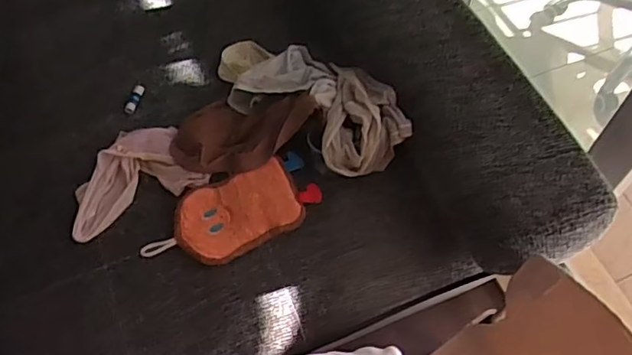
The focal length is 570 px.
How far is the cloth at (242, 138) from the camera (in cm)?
98.1
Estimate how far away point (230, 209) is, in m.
0.915
